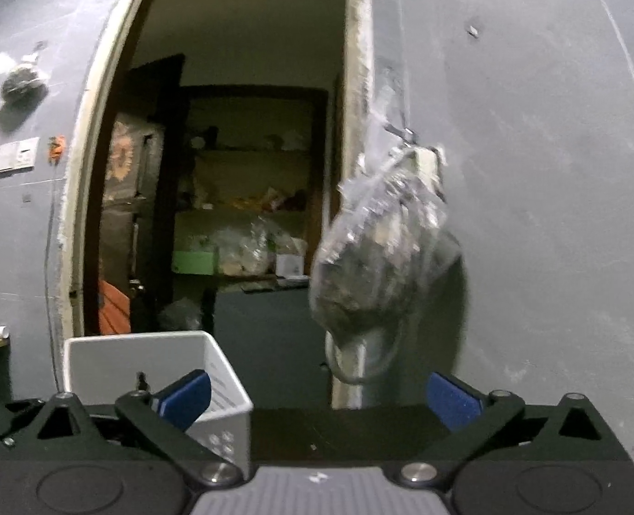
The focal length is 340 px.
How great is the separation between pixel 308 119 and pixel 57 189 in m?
1.654

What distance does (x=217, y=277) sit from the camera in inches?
75.03

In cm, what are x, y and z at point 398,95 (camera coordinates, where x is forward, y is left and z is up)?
(77.2, -20.1, 40.8)

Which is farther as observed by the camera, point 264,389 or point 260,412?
point 264,389

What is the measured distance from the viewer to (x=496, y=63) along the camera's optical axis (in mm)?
419

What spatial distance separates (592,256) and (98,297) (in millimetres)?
1054

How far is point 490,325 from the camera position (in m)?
0.445

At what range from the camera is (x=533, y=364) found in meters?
0.344

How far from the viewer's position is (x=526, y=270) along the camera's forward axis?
0.378m

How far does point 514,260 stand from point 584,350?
0.166m

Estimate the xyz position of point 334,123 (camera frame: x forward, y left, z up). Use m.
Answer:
(1.919, -0.104, 0.792)

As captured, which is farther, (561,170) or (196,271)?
(196,271)

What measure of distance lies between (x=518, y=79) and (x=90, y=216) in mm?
978

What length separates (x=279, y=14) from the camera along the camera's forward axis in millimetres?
1323

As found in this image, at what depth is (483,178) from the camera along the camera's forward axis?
48.1cm

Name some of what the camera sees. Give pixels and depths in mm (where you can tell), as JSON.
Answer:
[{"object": "white perforated utensil basket", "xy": [140, 357], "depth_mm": 224}, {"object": "open doorway", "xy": [232, 201], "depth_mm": 1956}, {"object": "clear plastic bag", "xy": [379, 252]}]

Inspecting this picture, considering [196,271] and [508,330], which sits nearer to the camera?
[508,330]

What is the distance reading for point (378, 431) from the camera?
0.434m
